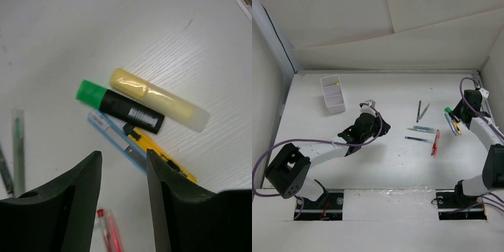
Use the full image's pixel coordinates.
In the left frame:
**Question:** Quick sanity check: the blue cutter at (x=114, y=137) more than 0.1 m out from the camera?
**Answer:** yep

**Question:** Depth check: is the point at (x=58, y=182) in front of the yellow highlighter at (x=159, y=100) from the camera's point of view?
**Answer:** yep

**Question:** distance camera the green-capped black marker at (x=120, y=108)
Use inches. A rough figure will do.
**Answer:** 9 in

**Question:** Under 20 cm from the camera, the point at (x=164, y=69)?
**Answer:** nope

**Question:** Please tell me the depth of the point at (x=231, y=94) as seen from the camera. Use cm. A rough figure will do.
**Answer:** 23 cm

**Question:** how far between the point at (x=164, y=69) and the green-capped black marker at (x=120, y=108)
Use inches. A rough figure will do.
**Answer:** 3 in

